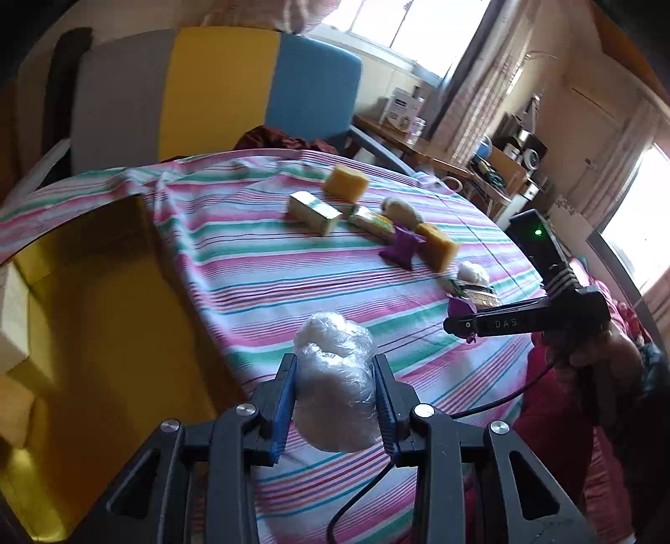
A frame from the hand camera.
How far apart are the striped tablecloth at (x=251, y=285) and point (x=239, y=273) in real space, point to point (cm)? 2.0 cm
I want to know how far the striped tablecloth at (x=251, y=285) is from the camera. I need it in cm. 25.0 cm
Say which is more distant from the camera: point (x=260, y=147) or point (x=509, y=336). Point (x=260, y=147)
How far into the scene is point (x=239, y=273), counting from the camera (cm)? 25.3 cm
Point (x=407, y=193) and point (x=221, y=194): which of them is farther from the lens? Point (x=407, y=193)
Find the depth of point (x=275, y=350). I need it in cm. 21.1 cm
